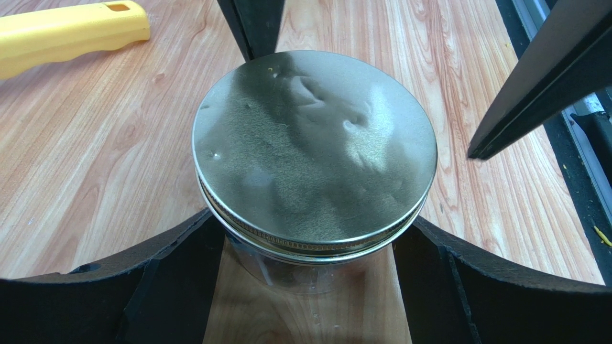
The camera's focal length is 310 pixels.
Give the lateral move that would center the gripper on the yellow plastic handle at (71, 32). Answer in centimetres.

Left by 14.0 centimetres.

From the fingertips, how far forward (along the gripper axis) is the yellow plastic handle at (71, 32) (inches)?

About 3.8 inches.

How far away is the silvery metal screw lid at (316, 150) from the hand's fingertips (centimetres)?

About 5.9 centimetres.

